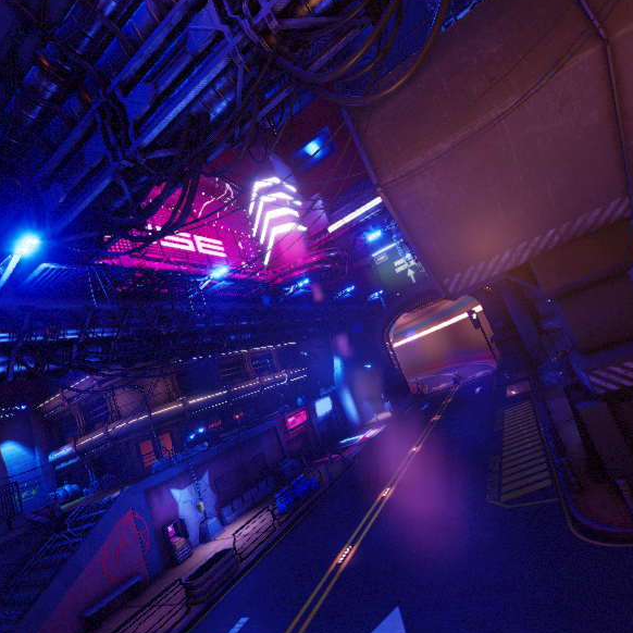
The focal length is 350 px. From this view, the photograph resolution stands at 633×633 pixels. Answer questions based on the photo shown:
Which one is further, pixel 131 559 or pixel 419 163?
pixel 131 559

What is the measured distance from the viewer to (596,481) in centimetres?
1105

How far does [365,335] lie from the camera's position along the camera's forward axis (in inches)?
1748

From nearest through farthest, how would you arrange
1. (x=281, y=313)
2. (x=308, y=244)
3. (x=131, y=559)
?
(x=131, y=559)
(x=281, y=313)
(x=308, y=244)

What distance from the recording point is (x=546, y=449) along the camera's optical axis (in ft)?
49.9

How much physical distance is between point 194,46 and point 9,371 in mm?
12434

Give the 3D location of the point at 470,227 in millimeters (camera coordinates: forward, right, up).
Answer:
(10600, 4780, 2738)

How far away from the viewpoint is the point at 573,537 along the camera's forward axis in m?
9.28

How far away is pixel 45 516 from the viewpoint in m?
21.2

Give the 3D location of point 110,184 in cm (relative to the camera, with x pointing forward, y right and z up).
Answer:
(1149, -664, 427)

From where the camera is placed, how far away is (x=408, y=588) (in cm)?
994

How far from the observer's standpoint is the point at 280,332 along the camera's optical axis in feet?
90.3

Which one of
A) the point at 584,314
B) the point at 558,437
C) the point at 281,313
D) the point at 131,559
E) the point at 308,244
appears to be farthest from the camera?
the point at 308,244

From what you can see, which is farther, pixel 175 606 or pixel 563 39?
pixel 175 606

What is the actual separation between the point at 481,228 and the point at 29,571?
88.1 ft

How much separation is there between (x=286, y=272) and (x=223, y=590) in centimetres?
2855

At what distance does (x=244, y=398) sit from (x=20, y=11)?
30.9 metres

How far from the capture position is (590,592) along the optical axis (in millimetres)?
7474

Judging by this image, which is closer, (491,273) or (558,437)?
(491,273)

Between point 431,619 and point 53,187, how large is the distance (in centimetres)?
1701

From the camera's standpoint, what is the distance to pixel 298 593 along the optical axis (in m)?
11.9

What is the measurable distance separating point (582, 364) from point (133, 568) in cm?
2146

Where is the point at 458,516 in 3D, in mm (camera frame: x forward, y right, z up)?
(12705, 5268, -7385)
